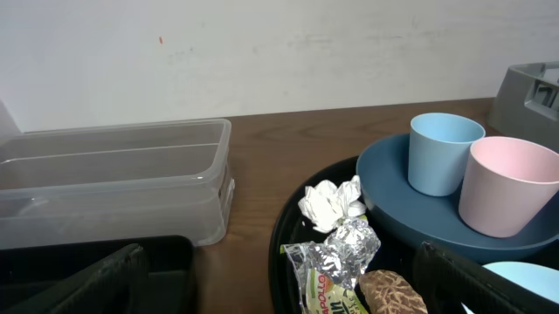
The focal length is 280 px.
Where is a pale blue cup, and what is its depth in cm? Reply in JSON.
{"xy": [445, 132], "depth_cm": 34.4}
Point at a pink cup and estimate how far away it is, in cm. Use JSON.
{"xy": [511, 178], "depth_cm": 23.6}
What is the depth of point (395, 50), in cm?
55.5
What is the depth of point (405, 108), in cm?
59.2
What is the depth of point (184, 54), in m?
0.543
